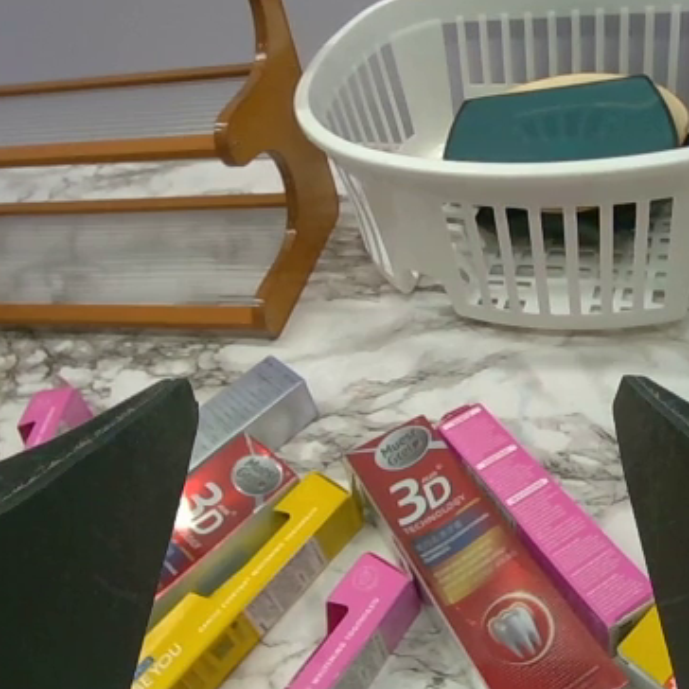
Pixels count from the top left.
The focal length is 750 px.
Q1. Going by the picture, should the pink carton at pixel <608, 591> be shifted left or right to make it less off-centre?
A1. left

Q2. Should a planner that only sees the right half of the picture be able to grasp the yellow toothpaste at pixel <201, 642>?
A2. no

